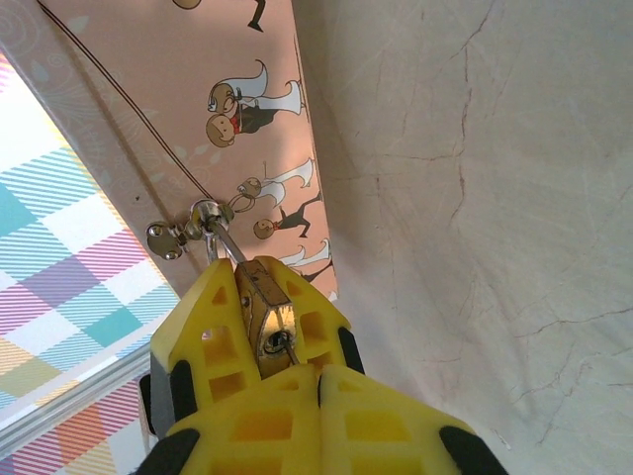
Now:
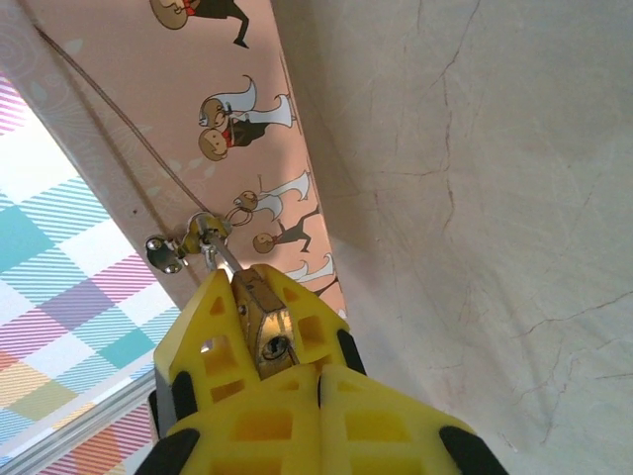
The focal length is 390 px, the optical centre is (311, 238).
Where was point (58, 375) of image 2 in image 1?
[42, 352]
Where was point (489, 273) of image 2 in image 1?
[498, 268]
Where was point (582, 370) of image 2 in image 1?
[593, 375]
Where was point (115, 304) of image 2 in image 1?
[100, 282]
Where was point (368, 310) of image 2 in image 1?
[361, 298]
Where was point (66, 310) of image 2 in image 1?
[50, 286]
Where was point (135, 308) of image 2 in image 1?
[122, 286]
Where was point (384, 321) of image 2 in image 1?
[378, 310]
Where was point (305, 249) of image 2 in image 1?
[303, 235]
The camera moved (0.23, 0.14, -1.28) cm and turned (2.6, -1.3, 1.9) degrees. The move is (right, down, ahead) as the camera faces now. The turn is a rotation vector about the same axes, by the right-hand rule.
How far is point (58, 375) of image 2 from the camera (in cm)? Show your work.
Match in image 1: (42, 352)
Lens distortion: small
Corrected for the turn = (42, 352) rotated by (-2.6, 1.3, -1.9) degrees = (55, 378)
Parallax in x = 55 − 58 = -3 px, too small to triangulate
Depth by eye ≈ 73.7 cm
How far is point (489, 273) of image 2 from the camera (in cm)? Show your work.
Match in image 1: (498, 268)
Lens distortion: small
Corrected for the turn = (498, 268) rotated by (-2.6, 1.3, -1.9) degrees = (511, 280)
Parallax in x = 511 − 489 = 22 px
Pixels from centre = 511 − 311 = 200 px
Depth = (focal length × move right − pixels from centre × move ahead) ÷ parallax = (390 × 0.23 − 200 × (-1.28)) ÷ 22 = (89.7 − (-256)) ÷ 22 = 345.7 ÷ 22 = 15.7 cm
